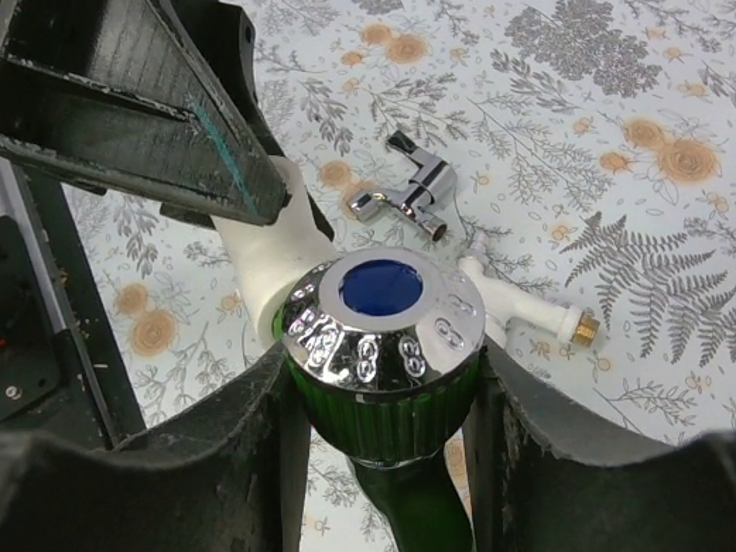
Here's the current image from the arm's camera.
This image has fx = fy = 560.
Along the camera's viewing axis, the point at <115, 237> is 0.51 metres out.
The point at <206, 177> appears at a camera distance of 0.16 metres.
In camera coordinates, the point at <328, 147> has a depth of 0.51 metres.
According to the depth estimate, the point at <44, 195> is 0.55 metres from the camera.
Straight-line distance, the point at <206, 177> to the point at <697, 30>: 0.52 metres.
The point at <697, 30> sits 0.49 metres from the camera.
